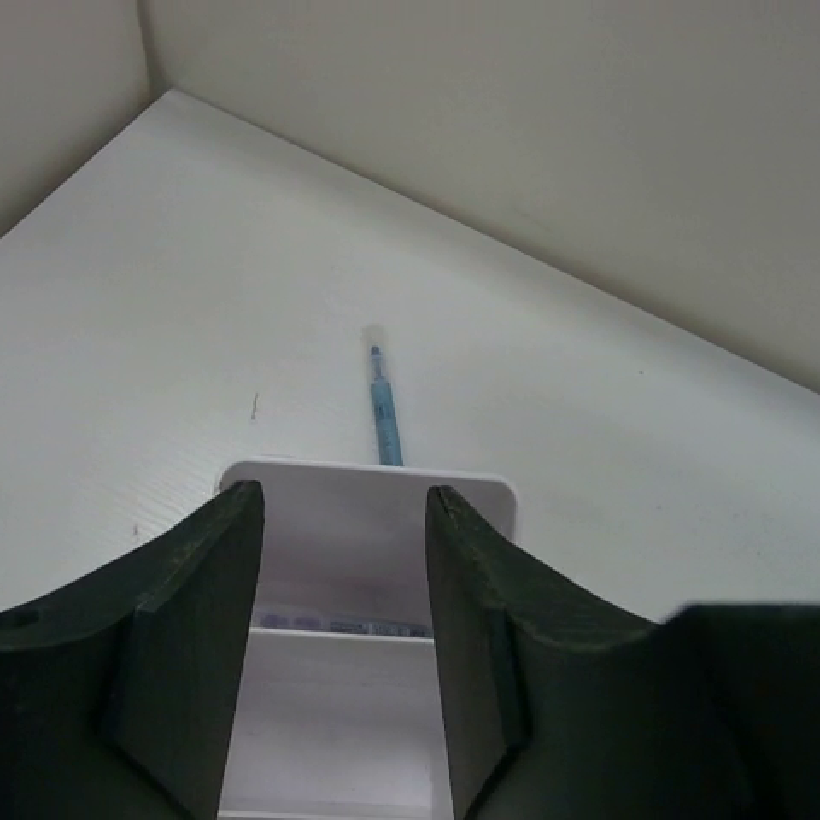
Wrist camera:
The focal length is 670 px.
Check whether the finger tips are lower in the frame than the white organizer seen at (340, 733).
No
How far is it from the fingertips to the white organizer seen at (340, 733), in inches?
Around 7.2 in
